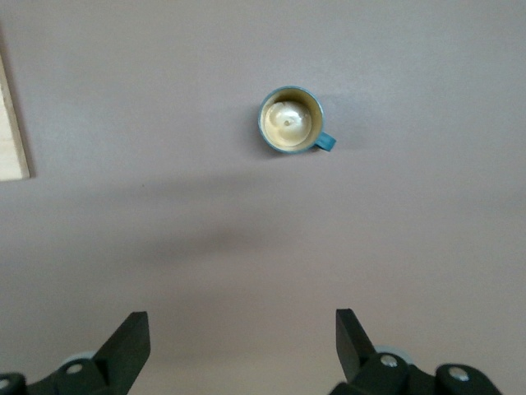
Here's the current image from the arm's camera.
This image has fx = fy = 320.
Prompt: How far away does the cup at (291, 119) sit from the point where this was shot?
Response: approx. 49.1 centimetres

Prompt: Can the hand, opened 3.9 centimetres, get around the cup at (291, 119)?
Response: nope

